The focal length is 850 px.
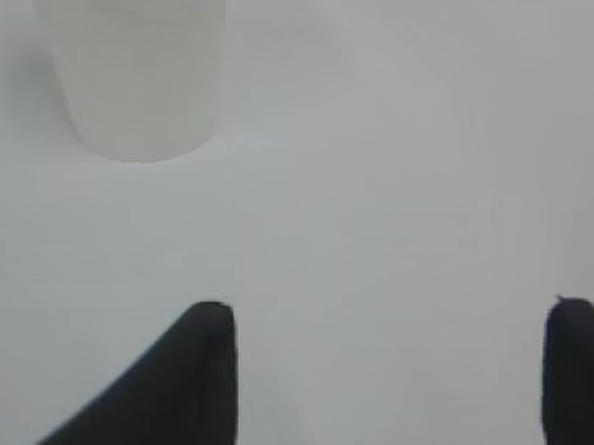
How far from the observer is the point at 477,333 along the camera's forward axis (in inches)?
10.33

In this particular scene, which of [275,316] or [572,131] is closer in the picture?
[275,316]

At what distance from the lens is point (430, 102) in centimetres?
34.0

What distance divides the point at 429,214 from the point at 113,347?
0.372 ft

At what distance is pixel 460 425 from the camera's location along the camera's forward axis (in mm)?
241

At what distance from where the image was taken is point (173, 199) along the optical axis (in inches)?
11.82

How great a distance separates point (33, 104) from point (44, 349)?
0.115 m

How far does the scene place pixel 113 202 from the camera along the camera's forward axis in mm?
298

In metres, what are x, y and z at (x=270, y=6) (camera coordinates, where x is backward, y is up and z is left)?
(-0.387, 0.100, 0.013)

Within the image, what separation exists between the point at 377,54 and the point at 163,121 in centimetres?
10.9

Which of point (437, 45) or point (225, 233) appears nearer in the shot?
point (225, 233)

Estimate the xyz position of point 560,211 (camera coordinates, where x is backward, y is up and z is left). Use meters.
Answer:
(-0.299, 0.004, -0.094)

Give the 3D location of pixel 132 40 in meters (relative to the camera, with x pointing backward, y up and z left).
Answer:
(-0.268, 0.057, 0.052)

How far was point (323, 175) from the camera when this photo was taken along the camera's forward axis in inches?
12.20

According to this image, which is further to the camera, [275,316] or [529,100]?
[529,100]

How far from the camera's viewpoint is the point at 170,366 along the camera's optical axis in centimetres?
9.8

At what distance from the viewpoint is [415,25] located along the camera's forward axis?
38.0 cm

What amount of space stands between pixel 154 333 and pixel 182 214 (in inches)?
1.93

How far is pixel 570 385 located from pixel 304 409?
14.7 cm

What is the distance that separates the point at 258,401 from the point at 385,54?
177 mm

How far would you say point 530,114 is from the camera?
33.7cm
